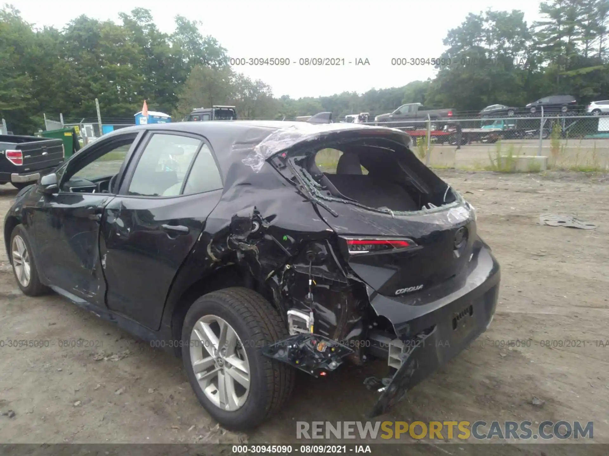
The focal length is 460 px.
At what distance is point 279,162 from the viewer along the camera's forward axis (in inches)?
101

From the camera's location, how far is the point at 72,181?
3906 mm

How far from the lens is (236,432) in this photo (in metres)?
2.60

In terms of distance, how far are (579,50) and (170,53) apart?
46.7 m

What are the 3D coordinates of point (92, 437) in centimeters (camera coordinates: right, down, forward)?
(-120, 118, 259)

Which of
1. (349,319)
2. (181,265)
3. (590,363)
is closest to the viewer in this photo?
(349,319)

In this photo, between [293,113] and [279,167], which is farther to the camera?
[293,113]

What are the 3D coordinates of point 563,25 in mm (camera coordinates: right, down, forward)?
(24091, -18846, 42781)

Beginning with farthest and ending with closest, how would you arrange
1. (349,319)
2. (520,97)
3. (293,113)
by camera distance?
1. (520,97)
2. (293,113)
3. (349,319)

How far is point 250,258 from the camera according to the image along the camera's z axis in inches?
97.8

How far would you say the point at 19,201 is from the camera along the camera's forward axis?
14.6ft

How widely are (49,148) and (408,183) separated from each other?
10.6 m

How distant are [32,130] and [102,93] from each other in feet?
27.4

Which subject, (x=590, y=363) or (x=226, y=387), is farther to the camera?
(x=590, y=363)

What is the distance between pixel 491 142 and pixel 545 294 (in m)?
16.7

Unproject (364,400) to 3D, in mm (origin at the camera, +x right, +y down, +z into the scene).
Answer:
(376, 1078, 2879)

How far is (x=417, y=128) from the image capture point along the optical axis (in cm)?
1991

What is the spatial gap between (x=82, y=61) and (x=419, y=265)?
181 feet

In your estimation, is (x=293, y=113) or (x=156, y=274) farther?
(x=293, y=113)

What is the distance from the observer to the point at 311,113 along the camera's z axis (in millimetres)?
16328

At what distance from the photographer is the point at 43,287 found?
4465 millimetres

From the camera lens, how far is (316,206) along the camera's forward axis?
2.36 metres

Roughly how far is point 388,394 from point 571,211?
7.05 metres
